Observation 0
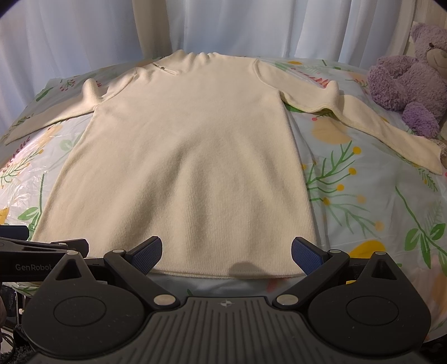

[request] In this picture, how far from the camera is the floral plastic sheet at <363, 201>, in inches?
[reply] Approximately 8.8 inches
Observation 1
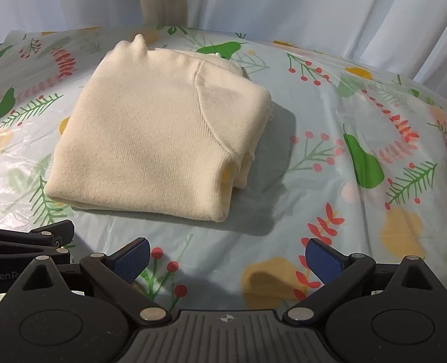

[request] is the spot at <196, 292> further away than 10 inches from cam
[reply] No
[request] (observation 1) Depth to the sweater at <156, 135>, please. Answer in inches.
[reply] Approximately 9.1 inches
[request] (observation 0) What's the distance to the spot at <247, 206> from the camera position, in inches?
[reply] Approximately 9.2 inches
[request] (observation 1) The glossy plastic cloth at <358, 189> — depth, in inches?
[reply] Approximately 10.7 inches
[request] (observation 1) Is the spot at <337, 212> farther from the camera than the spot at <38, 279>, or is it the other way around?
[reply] The spot at <337, 212>
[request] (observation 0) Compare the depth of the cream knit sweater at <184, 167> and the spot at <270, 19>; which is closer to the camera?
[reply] The cream knit sweater at <184, 167>
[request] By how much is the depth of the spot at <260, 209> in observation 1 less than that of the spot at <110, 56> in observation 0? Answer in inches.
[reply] 10.6 inches
